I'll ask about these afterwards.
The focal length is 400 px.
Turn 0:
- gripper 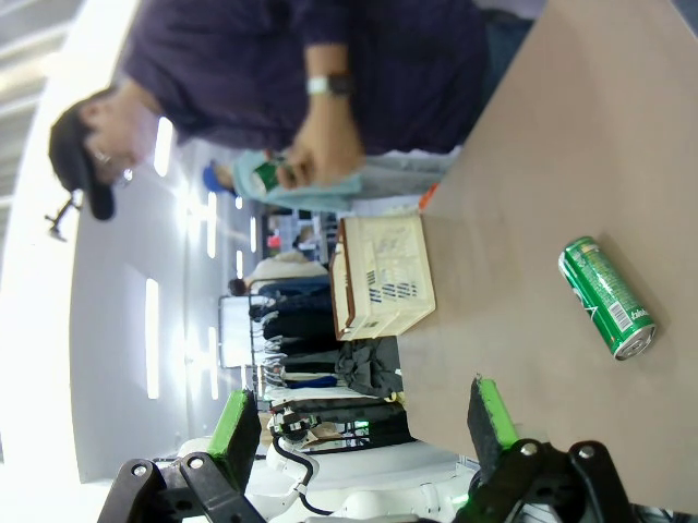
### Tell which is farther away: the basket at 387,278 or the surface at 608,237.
basket at 387,278

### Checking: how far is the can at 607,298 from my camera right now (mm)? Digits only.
319

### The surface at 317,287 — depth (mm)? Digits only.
1905

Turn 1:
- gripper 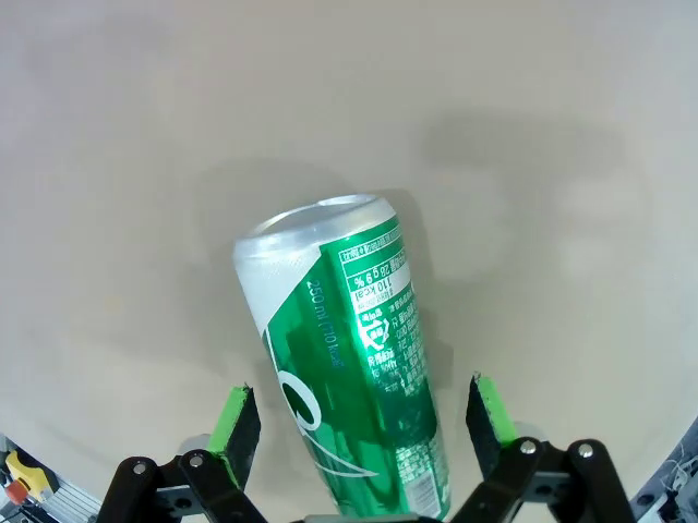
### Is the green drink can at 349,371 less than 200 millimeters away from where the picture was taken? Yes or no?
Yes.

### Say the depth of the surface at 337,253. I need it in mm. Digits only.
102

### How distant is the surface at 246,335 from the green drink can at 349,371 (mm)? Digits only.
71

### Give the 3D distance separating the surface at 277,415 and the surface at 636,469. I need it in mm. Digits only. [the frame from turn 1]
196

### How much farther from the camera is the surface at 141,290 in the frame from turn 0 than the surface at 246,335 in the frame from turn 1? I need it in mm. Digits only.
2502

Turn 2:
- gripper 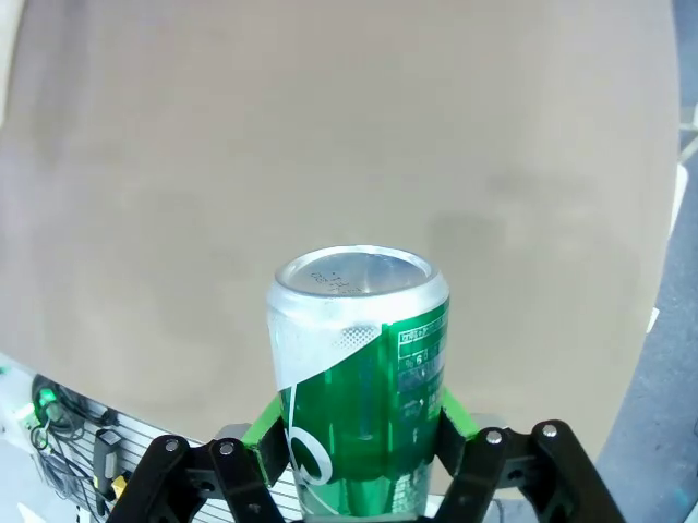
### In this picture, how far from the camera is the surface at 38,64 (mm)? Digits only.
338

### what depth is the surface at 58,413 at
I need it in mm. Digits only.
562

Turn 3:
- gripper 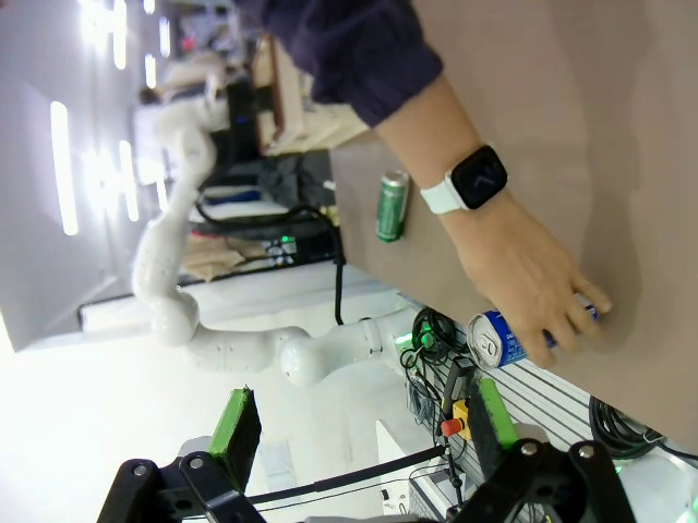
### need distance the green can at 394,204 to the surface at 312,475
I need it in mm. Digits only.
1804

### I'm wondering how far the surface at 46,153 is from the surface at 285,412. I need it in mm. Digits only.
2185

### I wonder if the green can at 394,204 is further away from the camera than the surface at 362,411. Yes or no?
No.

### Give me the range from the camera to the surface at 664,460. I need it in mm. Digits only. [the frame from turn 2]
1149

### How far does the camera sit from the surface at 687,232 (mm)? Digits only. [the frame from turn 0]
256

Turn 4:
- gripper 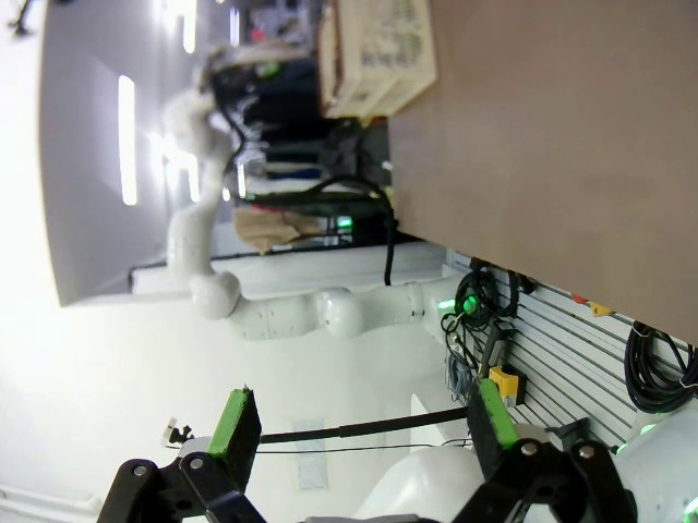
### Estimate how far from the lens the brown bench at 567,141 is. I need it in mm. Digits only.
398

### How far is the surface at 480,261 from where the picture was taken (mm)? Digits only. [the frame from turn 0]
683

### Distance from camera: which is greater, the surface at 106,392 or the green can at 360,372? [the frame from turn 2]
surface at 106,392

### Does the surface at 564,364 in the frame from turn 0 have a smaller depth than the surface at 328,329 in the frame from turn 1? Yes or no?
No.

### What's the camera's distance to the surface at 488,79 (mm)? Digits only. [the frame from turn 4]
552

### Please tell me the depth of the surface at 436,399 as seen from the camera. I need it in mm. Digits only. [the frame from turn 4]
1176

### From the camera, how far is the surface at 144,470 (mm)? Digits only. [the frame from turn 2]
89

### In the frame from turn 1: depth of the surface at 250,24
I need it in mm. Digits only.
124

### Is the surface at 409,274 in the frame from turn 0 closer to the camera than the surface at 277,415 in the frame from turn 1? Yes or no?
No.

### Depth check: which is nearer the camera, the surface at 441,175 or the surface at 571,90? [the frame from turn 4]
surface at 571,90

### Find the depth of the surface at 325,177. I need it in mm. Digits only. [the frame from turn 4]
1757

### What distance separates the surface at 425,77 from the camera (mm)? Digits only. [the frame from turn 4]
723

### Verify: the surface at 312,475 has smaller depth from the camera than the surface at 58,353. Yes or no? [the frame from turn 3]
No.

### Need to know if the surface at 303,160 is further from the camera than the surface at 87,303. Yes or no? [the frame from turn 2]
No.

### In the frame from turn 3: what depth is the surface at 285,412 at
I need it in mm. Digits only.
1871

